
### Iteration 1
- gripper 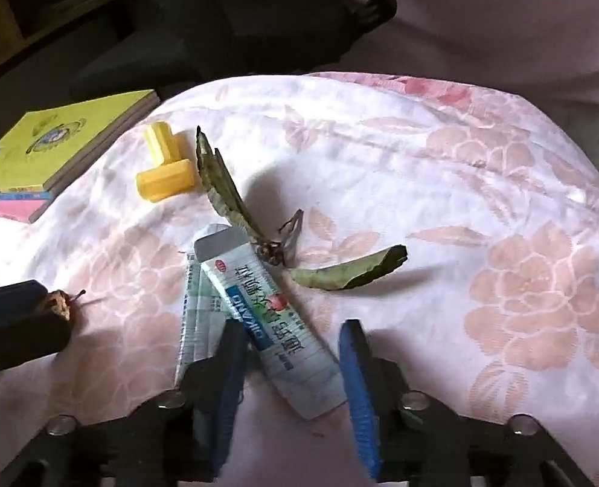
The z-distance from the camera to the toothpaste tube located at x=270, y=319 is 0.127 m.
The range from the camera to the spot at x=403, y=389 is 0.083 m.

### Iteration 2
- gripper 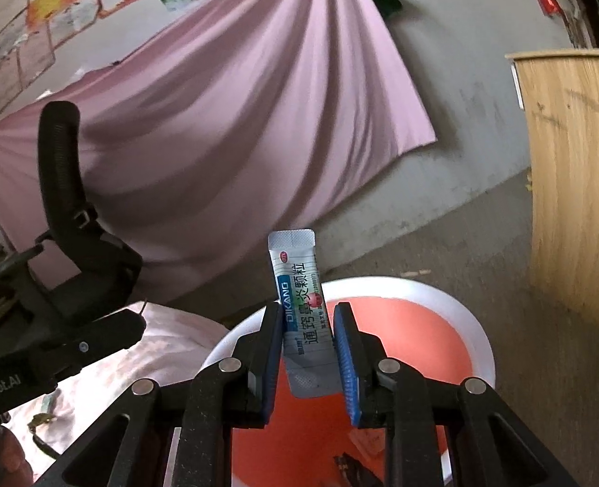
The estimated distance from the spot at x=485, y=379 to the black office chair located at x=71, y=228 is 0.798 m.
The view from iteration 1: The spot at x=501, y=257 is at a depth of 0.130 m.
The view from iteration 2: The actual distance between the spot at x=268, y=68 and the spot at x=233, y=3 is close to 0.328 m.
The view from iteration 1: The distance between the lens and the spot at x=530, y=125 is 0.186 m.
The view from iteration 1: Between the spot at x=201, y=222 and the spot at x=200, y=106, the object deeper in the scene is the spot at x=200, y=106.
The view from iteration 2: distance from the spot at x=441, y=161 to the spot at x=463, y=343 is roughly 1.260 m
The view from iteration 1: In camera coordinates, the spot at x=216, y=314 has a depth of 0.131 m.
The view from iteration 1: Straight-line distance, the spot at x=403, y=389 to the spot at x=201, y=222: 0.120 m.
